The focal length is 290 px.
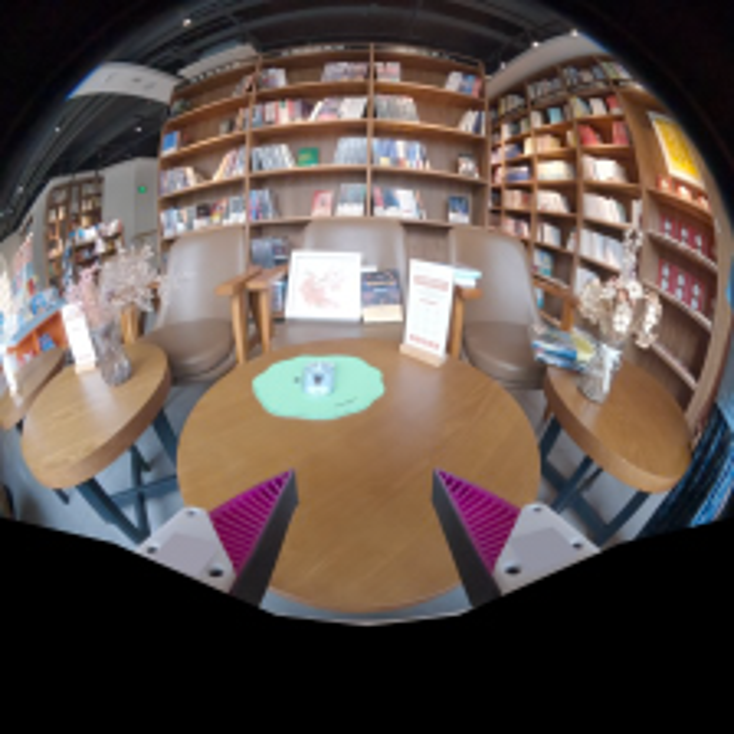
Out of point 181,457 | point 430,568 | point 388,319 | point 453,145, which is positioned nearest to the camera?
point 430,568

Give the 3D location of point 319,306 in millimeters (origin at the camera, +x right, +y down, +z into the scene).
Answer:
(-190, -238, 1118)

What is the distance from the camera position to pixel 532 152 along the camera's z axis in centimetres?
208.9

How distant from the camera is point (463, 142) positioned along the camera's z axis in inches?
65.12

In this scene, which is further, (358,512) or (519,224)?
(519,224)

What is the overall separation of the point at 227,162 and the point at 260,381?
203.5 centimetres

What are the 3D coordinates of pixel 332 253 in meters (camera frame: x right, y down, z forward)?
(-0.144, -0.464, 1.120)

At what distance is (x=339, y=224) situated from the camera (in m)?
1.166

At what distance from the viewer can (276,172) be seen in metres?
1.626

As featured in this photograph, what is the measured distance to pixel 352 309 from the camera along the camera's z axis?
1125 mm

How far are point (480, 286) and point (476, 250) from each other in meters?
0.172

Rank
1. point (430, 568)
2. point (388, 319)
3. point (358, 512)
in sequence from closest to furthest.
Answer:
1. point (430, 568)
2. point (358, 512)
3. point (388, 319)

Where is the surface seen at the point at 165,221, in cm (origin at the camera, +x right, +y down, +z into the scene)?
(-170.5, -122.3, 171.6)

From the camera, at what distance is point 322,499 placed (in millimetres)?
327

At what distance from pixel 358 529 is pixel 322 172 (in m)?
2.249

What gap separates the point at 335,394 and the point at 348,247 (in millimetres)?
859

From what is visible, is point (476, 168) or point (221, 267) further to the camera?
point (476, 168)

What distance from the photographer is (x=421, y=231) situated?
2.151m

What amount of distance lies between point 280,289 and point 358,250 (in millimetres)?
1292

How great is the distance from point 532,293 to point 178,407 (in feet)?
6.172

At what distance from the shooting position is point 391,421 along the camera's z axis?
1.527 ft

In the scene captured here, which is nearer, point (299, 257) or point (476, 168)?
point (299, 257)

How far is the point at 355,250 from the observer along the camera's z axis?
1169 millimetres
